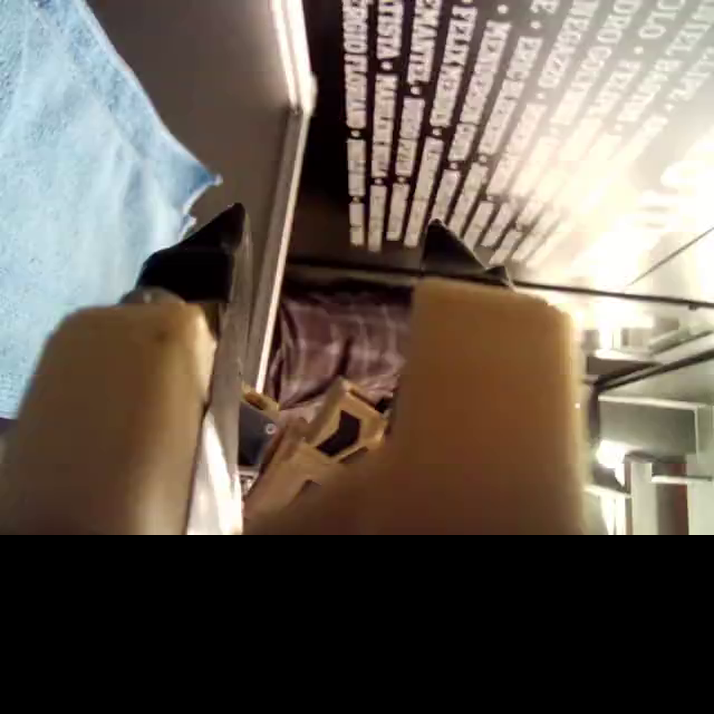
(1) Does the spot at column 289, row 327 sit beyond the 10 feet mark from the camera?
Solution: no
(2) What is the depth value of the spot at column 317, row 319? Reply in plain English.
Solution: Around 4.4 feet.
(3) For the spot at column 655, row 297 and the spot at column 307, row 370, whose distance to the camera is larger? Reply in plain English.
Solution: The spot at column 655, row 297 is the farther one.
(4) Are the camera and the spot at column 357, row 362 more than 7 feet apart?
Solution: no
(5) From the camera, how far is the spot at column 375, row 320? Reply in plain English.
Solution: Its depth is about 4.5 feet.
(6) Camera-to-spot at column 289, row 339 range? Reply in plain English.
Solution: Looks like 4.3 feet.
